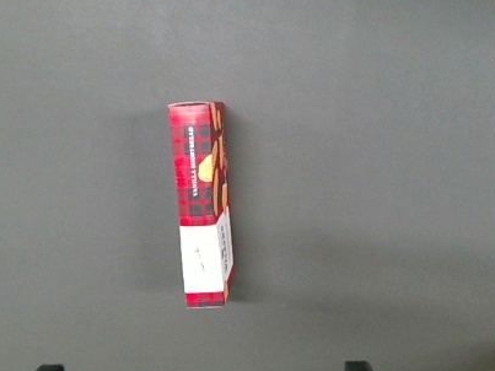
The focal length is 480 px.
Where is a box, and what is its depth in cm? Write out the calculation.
Pixel: (197, 121)
Edges: (196, 101), (207, 306)
Size in the image = sqrt((207 - 196)**2 + (306 - 101)**2) = 205 px
Real size ~ 21.2 cm
Depth = focal length * real size / size in the image = 480 * 21.2 / 205 = 49.6 cm
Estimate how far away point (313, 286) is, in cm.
59.9
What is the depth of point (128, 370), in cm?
64.6
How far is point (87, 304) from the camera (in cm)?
62.8
